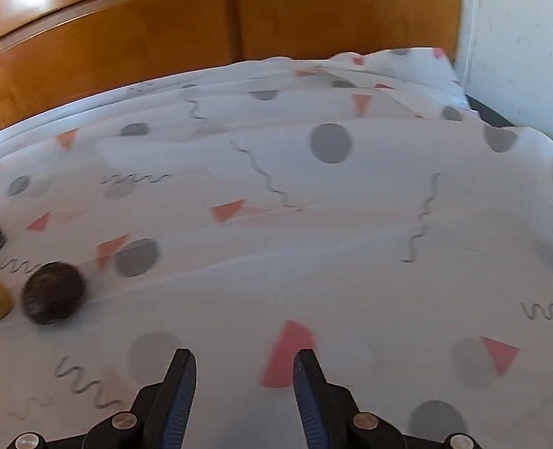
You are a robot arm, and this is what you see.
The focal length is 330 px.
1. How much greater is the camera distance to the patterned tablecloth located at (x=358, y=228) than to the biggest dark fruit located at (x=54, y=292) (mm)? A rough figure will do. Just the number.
57
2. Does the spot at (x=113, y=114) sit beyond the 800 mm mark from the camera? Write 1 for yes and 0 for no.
0
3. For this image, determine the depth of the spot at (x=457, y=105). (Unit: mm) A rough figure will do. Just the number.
364
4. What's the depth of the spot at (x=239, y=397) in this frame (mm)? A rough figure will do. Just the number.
131
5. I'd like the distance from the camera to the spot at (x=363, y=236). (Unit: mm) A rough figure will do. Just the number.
204
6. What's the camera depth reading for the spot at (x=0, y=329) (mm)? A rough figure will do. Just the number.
151
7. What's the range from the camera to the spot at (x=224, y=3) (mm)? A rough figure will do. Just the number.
358
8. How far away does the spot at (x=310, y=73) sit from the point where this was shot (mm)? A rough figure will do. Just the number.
409
